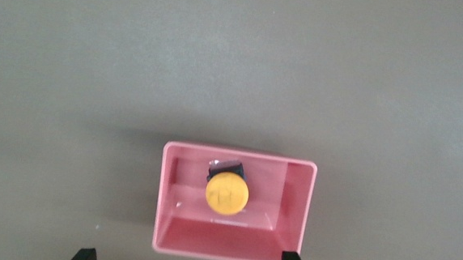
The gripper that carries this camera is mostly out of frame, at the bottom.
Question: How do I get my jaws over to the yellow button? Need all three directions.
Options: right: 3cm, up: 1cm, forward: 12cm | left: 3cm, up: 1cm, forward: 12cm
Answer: right: 3cm, up: 1cm, forward: 12cm

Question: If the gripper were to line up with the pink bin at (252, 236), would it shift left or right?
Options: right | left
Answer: right

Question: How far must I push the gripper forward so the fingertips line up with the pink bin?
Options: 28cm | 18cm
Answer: 18cm

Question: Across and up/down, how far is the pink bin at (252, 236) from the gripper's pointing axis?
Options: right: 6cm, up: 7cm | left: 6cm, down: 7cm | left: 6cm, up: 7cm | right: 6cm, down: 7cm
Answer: right: 6cm, down: 7cm

